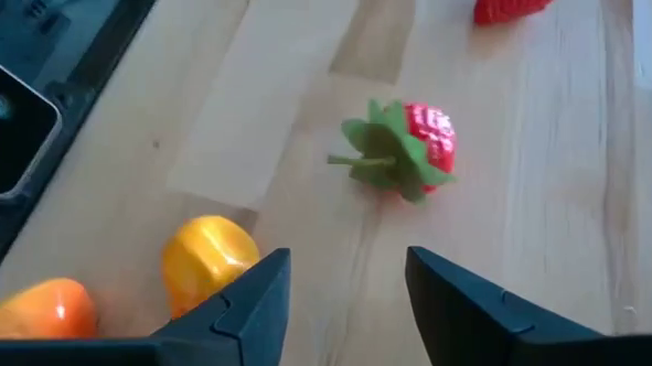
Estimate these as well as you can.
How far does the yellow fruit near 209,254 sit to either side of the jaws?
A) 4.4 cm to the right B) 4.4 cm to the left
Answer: B)
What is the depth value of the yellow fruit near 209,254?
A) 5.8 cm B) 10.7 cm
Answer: B)
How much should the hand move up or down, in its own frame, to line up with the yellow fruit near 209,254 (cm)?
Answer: 0.2 cm up
